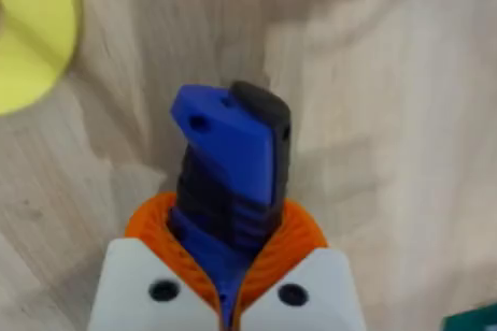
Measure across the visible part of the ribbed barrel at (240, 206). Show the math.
Physical size: about 4.7 cm
Endpoints: (174, 205), (283, 208)
Size in the image = sqrt((283 - 174)^2 + (208 - 205)^2) = 109 px
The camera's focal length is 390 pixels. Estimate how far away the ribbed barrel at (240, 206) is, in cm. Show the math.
Distance from the camera = focal length * physical size / size in the image = 390 * 4.7 / 109 = 16.8 cm
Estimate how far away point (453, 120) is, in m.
0.23
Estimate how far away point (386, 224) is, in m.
0.27
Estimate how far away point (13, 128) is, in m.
0.19
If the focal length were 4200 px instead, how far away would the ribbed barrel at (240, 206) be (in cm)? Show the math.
Distance from the camera = focal length * physical size / size in the image = 4200 * 4.7 / 109 = 181.1 cm
